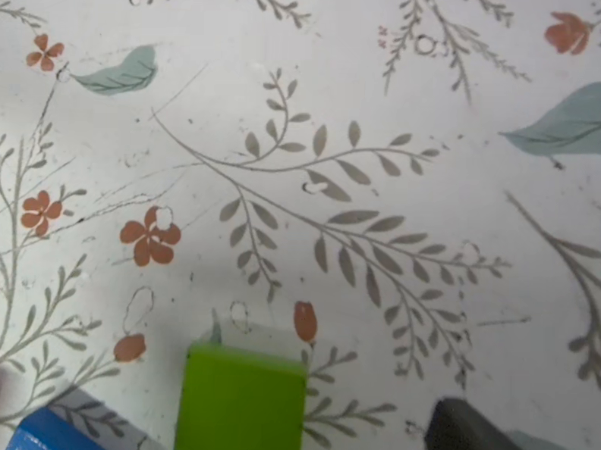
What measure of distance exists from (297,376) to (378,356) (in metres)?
0.026

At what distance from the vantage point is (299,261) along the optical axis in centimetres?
15.0

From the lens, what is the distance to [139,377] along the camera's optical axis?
0.144 m

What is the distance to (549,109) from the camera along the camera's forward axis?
0.518 ft

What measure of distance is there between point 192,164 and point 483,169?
8.1 centimetres

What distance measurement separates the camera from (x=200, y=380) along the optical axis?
13.1 cm

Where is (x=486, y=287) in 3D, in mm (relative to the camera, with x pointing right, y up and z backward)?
(46, -14, -152)

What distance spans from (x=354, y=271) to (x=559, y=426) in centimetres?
5.7

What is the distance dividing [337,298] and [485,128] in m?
0.061

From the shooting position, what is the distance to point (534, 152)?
0.156m

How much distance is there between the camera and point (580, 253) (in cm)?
15.4

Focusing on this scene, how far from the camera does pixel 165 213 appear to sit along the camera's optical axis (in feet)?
0.488

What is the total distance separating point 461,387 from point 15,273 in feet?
0.416

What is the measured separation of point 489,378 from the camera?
150mm

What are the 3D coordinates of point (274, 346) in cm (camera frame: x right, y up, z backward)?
(-0.9, -3.0, -14.7)

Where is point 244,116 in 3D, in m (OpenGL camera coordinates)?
(-0.018, 0.031, -0.153)

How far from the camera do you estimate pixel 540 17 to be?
16.0 cm

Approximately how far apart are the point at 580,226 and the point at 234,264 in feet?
0.298
